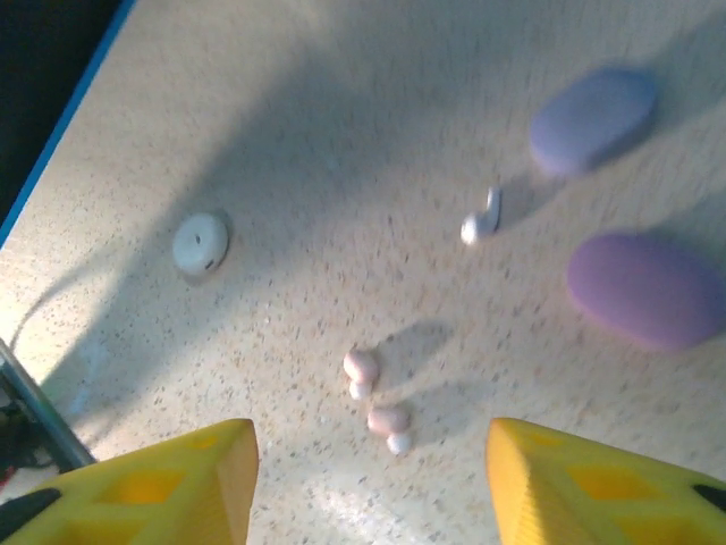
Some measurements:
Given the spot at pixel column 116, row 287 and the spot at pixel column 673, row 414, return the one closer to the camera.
spot at pixel column 673, row 414
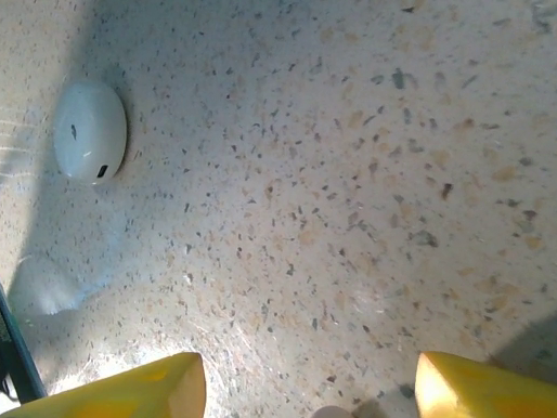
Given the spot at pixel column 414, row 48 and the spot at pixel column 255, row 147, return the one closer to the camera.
spot at pixel column 414, row 48
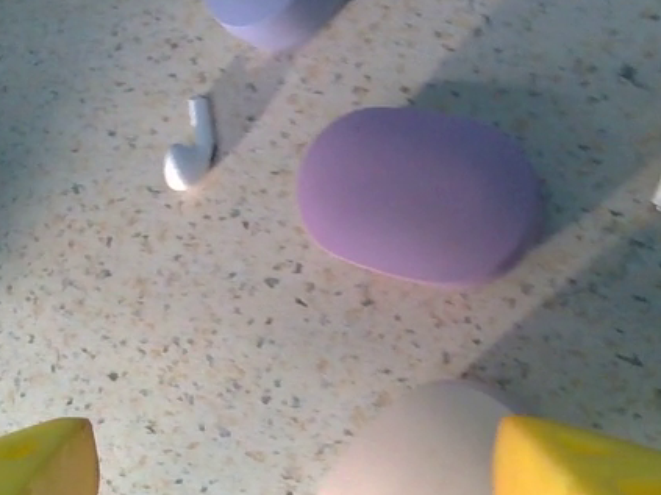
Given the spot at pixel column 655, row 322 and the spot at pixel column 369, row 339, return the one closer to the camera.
spot at pixel column 655, row 322
